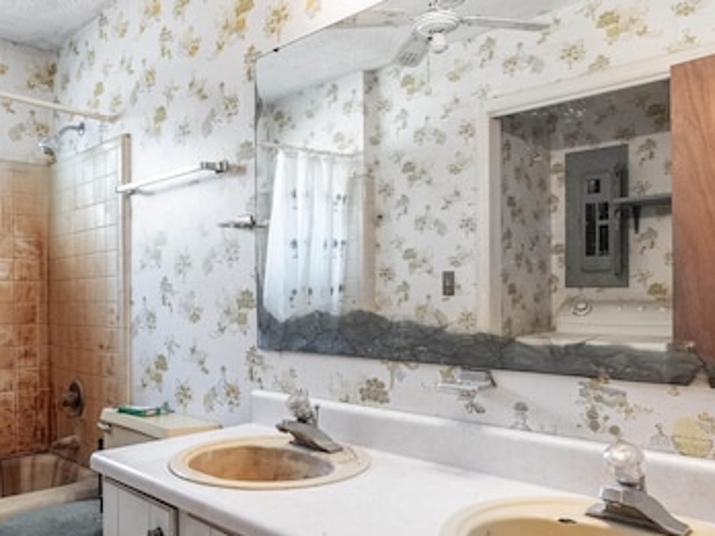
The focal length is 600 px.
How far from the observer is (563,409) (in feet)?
4.11

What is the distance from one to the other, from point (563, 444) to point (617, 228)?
0.42 meters

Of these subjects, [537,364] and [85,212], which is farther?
[85,212]

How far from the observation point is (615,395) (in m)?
1.20

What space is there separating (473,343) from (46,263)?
2.34 meters

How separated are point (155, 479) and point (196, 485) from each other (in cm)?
10

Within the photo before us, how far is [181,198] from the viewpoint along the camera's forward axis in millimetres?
2101

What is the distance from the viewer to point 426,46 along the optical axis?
1474 millimetres

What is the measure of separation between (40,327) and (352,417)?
2.01 metres

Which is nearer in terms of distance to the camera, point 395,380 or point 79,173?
point 395,380

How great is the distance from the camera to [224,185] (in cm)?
194

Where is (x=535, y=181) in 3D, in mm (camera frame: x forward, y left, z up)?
(1308, -352, 172)

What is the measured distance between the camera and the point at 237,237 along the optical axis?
189cm

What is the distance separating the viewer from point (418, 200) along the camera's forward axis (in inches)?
58.2

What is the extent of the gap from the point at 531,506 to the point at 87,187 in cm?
228

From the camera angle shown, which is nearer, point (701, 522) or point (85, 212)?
point (701, 522)

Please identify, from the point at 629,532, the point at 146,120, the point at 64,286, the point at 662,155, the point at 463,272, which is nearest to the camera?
the point at 629,532

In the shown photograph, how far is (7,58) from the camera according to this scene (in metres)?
2.74

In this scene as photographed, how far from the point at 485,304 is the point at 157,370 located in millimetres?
1330

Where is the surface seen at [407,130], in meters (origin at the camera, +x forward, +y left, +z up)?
(1.50, -0.11, 0.33)

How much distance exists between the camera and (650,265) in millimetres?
1169

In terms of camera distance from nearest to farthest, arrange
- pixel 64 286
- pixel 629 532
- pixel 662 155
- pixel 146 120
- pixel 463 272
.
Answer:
pixel 629 532
pixel 662 155
pixel 463 272
pixel 146 120
pixel 64 286

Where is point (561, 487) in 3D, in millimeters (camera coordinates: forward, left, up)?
(1190, -382, -425)
